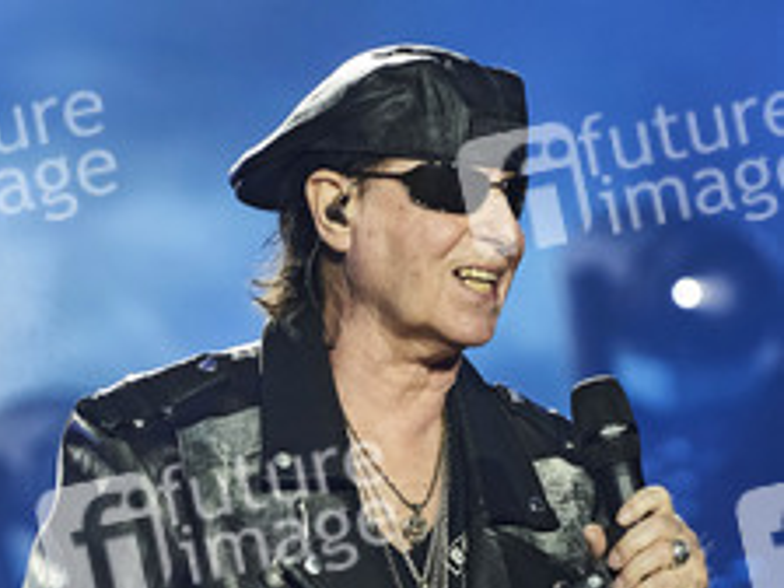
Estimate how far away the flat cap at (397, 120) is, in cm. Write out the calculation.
Endpoints: (230, 170), (527, 104)
Real span ≈ 22.9 cm
Span in the image = √((527 - 230)² + (170 - 104)²) = 304 px
Focal length ≈ 7300 px
Distance = focal length · real span / span in the image = 7300 · 22.9 / 304 = 549.9 cm
